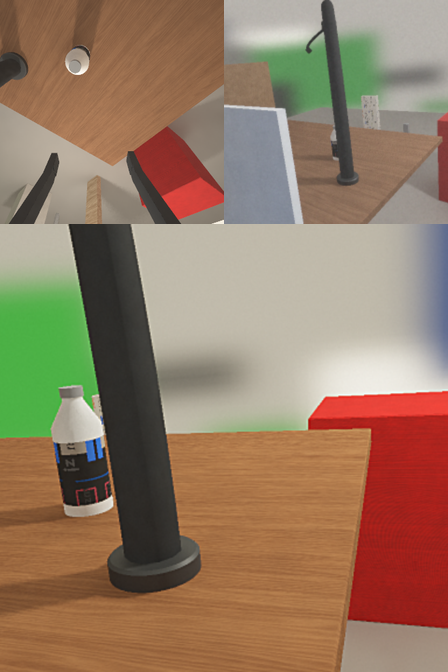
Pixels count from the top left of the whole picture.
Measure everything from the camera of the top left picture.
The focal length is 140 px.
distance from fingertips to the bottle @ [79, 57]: 30.2 cm
